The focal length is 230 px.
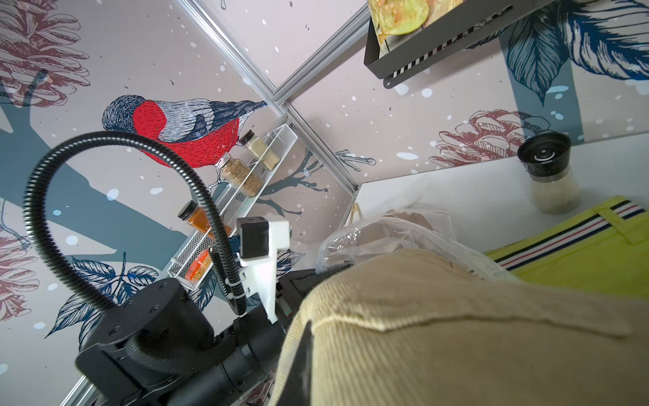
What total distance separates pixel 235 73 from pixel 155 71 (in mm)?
202

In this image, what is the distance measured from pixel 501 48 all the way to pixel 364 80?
28.7 cm

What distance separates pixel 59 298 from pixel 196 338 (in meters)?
0.468

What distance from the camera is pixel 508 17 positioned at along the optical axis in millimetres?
271

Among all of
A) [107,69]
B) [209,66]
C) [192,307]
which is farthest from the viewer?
[209,66]

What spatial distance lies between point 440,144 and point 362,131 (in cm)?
23.4

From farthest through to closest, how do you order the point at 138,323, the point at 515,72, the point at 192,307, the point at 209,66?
the point at 209,66 → the point at 515,72 → the point at 192,307 → the point at 138,323

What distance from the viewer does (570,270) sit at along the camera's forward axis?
0.295 meters

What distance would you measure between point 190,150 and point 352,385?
66.4 centimetres

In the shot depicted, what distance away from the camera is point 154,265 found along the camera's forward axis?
0.530m

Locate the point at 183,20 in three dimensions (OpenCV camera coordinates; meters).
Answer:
(-0.377, -0.443, 0.598)

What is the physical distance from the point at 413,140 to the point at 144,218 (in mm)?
722

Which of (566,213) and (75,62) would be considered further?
(75,62)

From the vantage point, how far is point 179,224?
56.7 centimetres

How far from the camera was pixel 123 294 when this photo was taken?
0.491 metres

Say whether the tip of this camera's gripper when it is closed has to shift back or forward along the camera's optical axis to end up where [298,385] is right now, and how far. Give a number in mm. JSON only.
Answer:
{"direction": "back", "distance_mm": 31}

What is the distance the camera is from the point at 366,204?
0.789 m

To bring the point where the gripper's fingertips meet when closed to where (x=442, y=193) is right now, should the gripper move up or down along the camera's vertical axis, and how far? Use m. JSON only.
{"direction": "up", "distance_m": 0.070}

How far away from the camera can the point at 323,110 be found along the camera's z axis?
0.730 m

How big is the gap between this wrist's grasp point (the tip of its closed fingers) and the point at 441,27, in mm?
361

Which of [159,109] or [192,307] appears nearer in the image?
[192,307]

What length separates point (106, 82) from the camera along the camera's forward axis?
499mm

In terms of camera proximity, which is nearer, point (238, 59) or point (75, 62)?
point (75, 62)

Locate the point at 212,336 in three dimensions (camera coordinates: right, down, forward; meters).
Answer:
(-0.106, 0.118, 0.212)

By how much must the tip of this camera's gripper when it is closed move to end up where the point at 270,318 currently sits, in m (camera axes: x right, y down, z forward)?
(-0.054, 0.056, 0.125)

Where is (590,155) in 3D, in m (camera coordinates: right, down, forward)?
(0.497, -0.080, 0.425)

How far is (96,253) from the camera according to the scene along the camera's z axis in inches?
18.51
